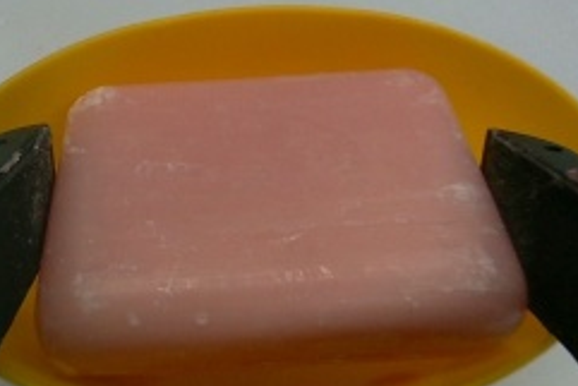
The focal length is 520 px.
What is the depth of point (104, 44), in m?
0.103
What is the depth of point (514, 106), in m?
0.107
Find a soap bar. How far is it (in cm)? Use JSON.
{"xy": [274, 226], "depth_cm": 7.2}
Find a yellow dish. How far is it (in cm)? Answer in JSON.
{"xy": [257, 41], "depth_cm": 10.9}
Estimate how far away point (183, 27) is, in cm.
10.5
